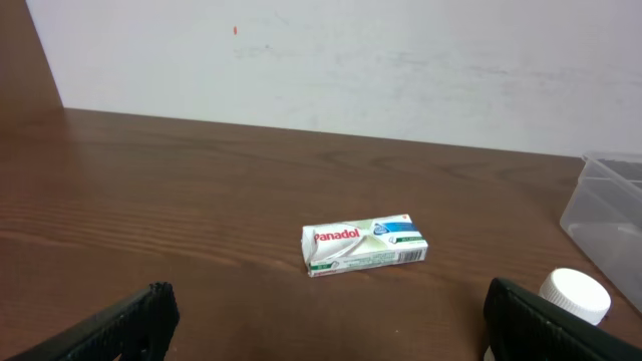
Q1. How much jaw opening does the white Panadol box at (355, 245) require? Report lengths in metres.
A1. Around 0.048 m, I'd say.

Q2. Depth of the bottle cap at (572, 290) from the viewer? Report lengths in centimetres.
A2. Around 18.0 cm.

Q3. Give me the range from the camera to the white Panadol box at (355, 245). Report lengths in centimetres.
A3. Around 32.0 cm.

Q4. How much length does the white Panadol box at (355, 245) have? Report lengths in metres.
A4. I make the white Panadol box at (355, 245) about 0.121 m.

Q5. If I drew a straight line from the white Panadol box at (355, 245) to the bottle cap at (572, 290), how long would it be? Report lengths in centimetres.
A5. Best guess: 17.7 cm.

